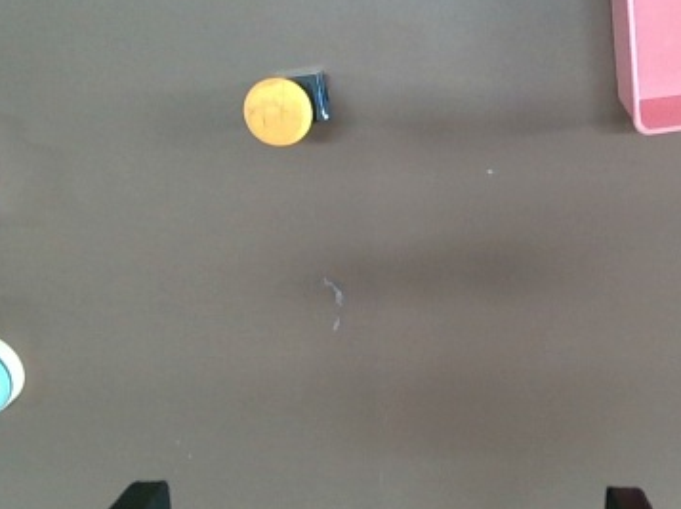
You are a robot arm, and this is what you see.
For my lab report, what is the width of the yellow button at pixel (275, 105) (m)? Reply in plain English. The yellow button at pixel (275, 105) is roughly 0.038 m across.
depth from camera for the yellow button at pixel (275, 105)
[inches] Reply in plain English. From the lens, the yellow button at pixel (275, 105) is about 16.5 in away.
